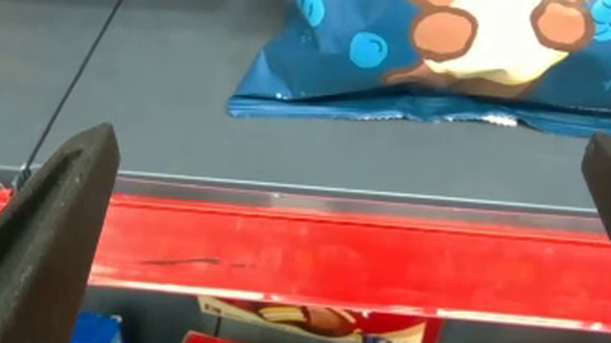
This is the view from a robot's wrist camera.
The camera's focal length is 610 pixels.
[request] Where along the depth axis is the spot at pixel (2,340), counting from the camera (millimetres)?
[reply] It's roughly 76 millimetres from the lens.
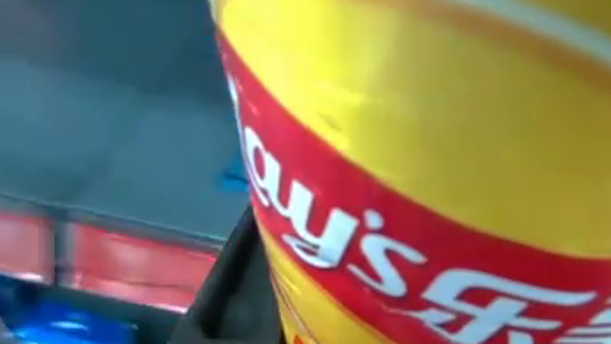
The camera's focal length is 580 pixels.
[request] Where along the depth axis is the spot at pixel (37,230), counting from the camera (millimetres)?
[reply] It's roughly 327 millimetres from the lens.
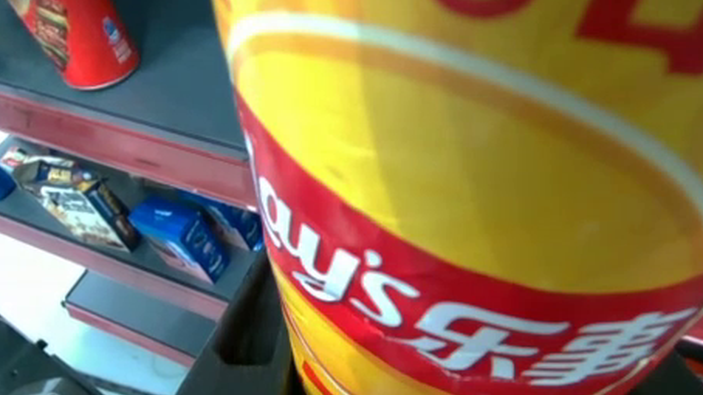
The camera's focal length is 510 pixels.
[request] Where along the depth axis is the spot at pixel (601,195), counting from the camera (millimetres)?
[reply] It's roughly 39 millimetres from the lens.
